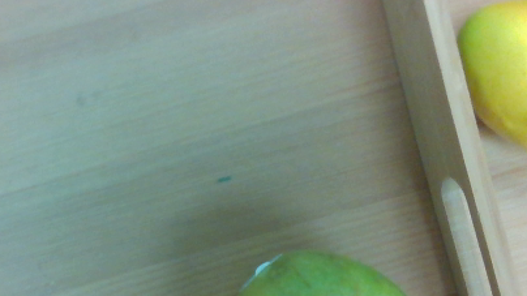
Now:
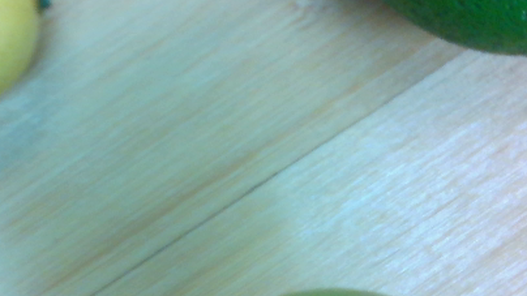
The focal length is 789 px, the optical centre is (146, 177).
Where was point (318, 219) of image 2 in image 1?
out of view
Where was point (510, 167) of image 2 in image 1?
out of view
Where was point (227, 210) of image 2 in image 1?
out of view
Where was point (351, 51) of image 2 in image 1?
out of view
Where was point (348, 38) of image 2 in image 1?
out of view
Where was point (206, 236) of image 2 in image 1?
out of view
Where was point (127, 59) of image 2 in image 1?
out of view
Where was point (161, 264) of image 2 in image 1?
out of view
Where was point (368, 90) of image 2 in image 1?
out of view
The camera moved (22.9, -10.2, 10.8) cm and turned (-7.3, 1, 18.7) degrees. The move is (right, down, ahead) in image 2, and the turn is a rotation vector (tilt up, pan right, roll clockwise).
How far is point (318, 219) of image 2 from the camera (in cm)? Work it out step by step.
Same point in image 1: out of view, so can't triangulate
Depth ≈ 21.8 cm
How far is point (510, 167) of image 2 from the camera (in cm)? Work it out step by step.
Same point in image 1: out of view, so can't triangulate
Depth ≈ 22.0 cm
